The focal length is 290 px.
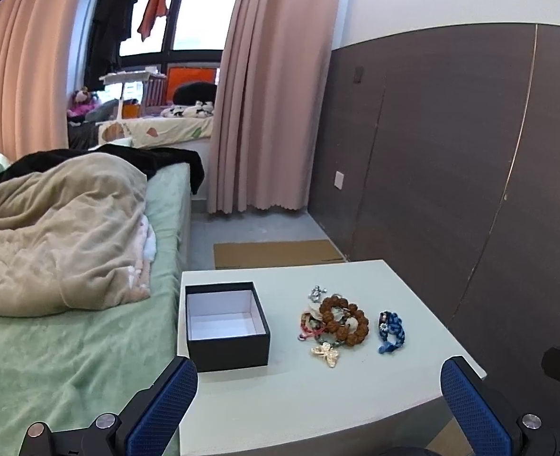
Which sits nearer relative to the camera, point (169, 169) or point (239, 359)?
point (239, 359)

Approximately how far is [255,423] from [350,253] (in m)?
1.30

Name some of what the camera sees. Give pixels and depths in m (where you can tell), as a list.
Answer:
- bed (54, 322)
- gold butterfly (326, 353): 0.379 m
- small white table (338, 398): 0.311 m
- open black box (226, 325): 0.422 m
- brown bead bracelet (344, 317)
- blue braided bracelet (392, 331)

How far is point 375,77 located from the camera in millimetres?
1242

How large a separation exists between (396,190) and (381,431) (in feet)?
3.27

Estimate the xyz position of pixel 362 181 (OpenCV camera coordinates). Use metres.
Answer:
(0.401, -0.240, 1.401)

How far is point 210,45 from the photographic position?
2.33 meters

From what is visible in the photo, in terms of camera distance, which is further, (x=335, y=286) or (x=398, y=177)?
(x=398, y=177)

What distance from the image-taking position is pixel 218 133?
1.66 metres

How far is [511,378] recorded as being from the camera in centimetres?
53.3

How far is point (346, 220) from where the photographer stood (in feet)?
5.10

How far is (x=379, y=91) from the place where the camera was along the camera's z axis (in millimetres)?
1221

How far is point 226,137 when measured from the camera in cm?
169.5

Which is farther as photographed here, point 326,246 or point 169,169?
point 326,246

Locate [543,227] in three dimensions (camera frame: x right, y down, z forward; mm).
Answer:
(639, -33, 500)

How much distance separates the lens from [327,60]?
167.2 cm

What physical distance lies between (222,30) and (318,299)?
9.165ft

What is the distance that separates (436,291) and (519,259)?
1.187ft
